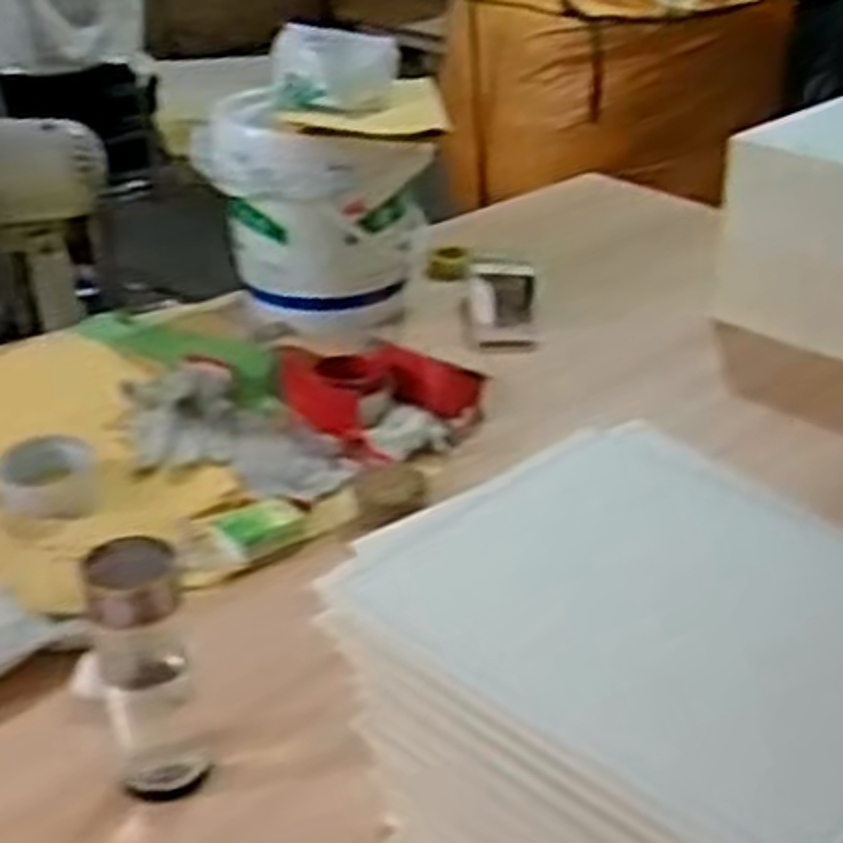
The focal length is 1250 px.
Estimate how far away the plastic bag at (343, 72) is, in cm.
141.9
